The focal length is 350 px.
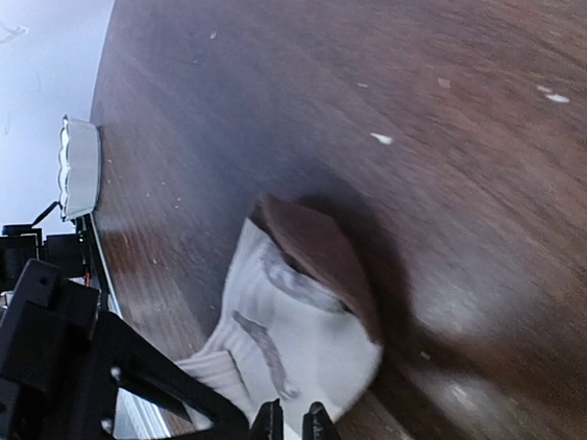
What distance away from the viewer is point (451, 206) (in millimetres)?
79

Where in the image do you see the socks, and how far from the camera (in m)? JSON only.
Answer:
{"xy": [309, 340], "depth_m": 0.110}

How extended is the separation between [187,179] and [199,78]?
56 mm

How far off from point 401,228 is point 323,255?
0.023 metres

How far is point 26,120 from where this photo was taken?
1.485ft

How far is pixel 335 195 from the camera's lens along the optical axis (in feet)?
0.352

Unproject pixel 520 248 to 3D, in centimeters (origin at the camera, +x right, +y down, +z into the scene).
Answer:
(4.9, 0.6, 6.6)

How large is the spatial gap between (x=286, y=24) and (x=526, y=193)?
0.339 feet

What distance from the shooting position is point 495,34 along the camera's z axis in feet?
0.216

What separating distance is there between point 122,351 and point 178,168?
0.111 m

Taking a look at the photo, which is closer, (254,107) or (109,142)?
(254,107)

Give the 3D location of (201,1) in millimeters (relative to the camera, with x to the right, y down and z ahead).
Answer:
(-53, -128, 175)

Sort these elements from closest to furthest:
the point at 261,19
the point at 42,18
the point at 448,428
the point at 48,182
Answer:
the point at 448,428, the point at 261,19, the point at 42,18, the point at 48,182

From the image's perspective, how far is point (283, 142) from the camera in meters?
0.125

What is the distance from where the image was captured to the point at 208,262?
0.564 feet

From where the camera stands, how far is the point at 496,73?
0.067 meters

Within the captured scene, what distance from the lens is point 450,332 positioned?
0.259 ft

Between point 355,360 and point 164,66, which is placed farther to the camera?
point 164,66
